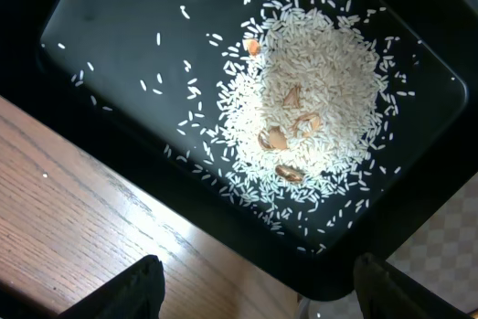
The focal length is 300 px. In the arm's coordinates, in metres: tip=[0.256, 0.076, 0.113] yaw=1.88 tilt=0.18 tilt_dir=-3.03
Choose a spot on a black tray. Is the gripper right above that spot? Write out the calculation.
Black tray: at (467, 113)
Spot straight below the gripper: (250, 165)
Offset right in the image ≈ 0.148 m
Offset up in the image ≈ 0.039 m
Image right, in the arm's axes = (cos(yaw), sin(yaw)) = (cos(1.88), sin(1.88)) = (-0.304, 0.953)
Image up, in the arm's axes = (-sin(yaw), cos(yaw)) = (-0.953, -0.304)
Move = offset right * image right + offset up * image up = 0.148 * (-0.304, 0.953) + 0.039 * (-0.953, -0.304) = (-0.082, 0.129) m
Target = tip + move = (0.256, 0.076) + (-0.082, 0.129) = (0.174, 0.205) m
Distance to move = sqrt((-0.082)^2 + 0.129^2) = 0.153 m
Lined up (within 0.02 m)? 0.153 >= 0.02, so no
